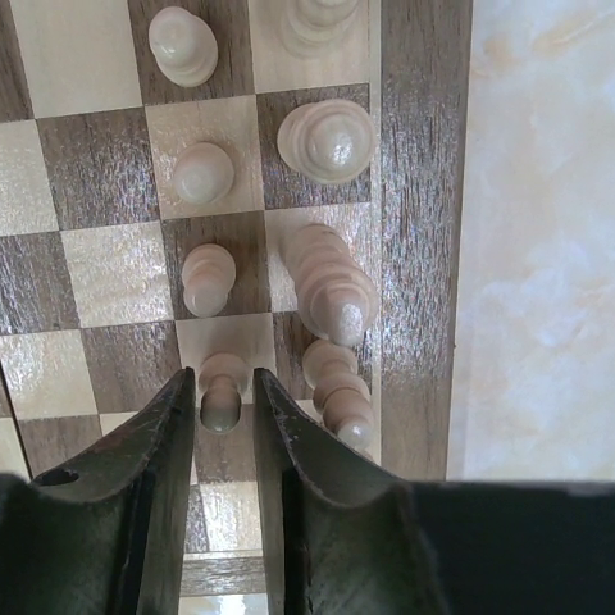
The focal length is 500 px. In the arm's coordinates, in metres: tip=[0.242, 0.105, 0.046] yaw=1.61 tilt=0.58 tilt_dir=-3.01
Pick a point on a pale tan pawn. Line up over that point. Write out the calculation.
Pale tan pawn: at (329, 364)
Where the gripper would land: (224, 379)
Error right in the picture ~ 0.030 m
Error up in the picture ~ 0.008 m
Picture right, in the arm's axes = (cos(yaw), sin(yaw)) = (cos(1.61), sin(1.61)) = (-0.039, 0.999)
Picture up, in the arm's axes = (-sin(yaw), cos(yaw)) = (-0.999, -0.039)
Move = error right * picture right + error up * picture up = 0.030 * (-0.039, 0.999) + 0.008 * (-0.999, -0.039) = (-0.009, 0.030) m
Goal = tip + move = (0.242, 0.105) + (-0.009, 0.030) = (0.233, 0.135) m
Distance to move = sqrt((-0.009)**2 + 0.030**2) = 0.031 m
Lined up already (within 0.02 m)? 0.031 >= 0.02, so no
